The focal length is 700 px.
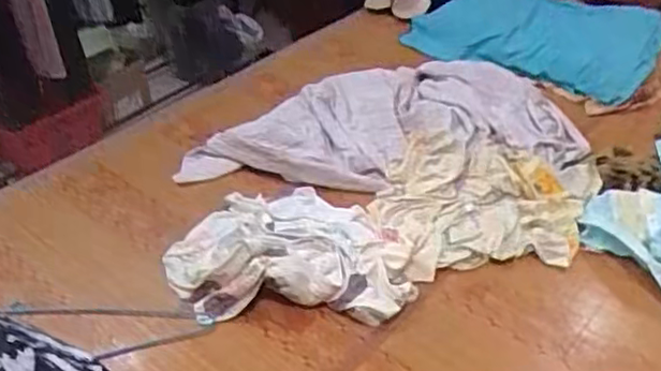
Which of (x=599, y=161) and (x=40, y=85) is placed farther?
(x=40, y=85)

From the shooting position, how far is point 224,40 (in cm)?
238.3

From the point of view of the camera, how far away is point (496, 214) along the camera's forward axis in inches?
58.09

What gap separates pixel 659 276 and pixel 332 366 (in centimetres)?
65.5

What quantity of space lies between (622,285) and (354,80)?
2.418 ft

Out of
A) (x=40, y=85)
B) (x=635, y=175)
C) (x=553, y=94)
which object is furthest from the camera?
(x=40, y=85)

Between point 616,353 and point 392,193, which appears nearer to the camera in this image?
point 616,353

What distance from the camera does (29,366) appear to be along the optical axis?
0.24m

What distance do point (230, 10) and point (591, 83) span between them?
43.68 inches

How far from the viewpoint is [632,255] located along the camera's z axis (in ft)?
4.53

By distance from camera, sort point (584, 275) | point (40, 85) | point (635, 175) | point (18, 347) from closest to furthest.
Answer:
point (18, 347), point (584, 275), point (635, 175), point (40, 85)

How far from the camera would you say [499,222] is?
1.46m

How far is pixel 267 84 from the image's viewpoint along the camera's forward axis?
6.556ft

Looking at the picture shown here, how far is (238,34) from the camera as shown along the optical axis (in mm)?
2319

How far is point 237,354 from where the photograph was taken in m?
1.22

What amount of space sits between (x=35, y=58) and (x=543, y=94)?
132.0 centimetres

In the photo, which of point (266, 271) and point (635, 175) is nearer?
point (266, 271)

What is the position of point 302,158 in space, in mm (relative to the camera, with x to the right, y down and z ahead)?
(-62, -60, 1534)

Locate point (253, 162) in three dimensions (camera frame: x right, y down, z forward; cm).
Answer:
(-16.8, -5.1, 154.3)

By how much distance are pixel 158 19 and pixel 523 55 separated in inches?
46.33

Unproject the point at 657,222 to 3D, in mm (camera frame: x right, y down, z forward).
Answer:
(637, 72, 1373)

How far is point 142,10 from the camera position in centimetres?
223.8

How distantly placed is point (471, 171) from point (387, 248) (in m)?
0.30
